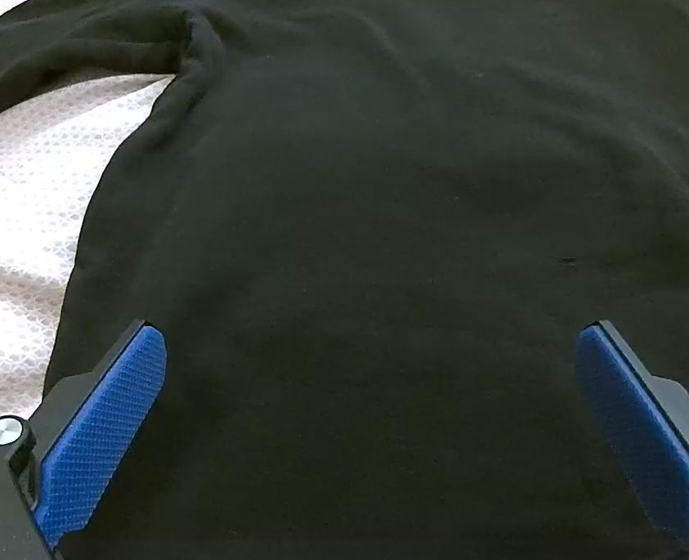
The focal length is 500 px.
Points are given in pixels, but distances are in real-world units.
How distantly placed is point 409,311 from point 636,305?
0.090 m

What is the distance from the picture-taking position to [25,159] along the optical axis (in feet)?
0.654

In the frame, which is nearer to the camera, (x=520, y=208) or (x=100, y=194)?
(x=100, y=194)

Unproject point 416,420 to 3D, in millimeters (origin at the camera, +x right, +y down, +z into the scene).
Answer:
(22, 44, 152)

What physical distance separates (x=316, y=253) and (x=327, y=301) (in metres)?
0.019

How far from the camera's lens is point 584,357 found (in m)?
0.109

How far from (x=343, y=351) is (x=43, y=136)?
0.577 ft

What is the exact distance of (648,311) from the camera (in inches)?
6.70

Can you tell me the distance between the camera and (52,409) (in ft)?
0.271

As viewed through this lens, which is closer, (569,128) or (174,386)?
(174,386)

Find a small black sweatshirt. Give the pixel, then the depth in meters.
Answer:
[409, 176], 0.196 meters

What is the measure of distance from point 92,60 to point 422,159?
17.3 cm

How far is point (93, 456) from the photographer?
85 millimetres

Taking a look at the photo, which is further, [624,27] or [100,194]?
[624,27]

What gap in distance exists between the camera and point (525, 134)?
0.212 metres

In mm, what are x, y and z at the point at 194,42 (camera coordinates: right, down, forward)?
(-73, -110, 213)

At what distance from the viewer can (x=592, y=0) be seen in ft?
0.914

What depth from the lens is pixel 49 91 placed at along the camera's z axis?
21.2 cm
